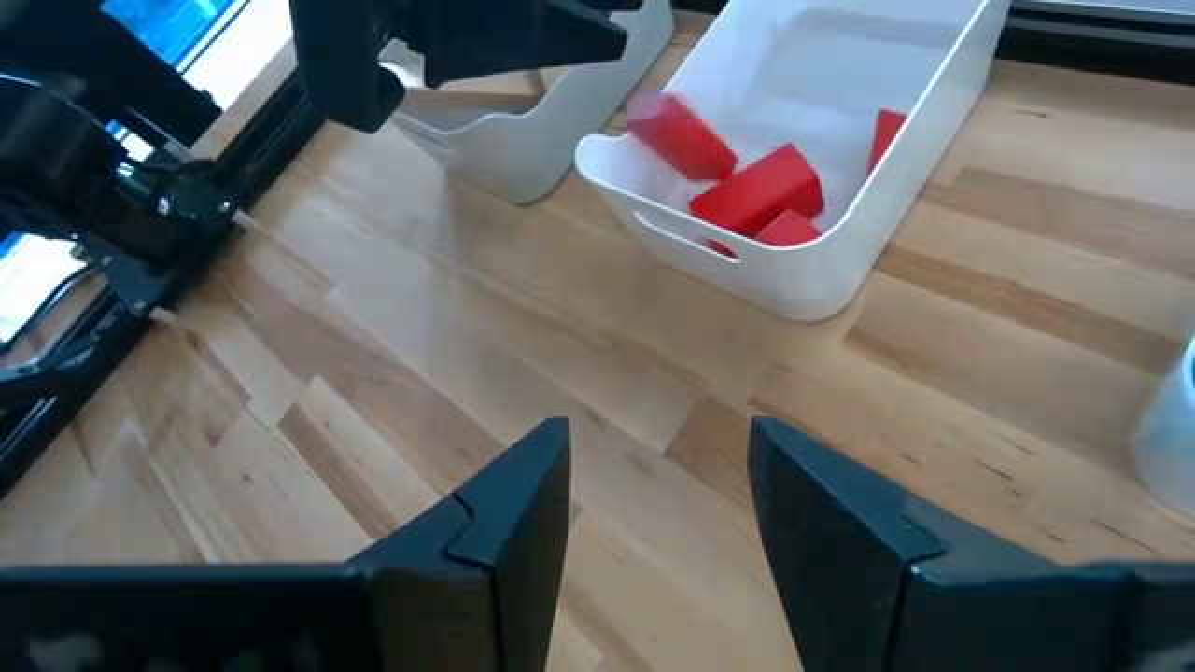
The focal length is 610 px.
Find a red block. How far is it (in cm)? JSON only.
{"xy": [665, 124], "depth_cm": 31.5}
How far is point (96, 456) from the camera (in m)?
0.49
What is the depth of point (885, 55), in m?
0.35
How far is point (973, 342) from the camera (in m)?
0.27
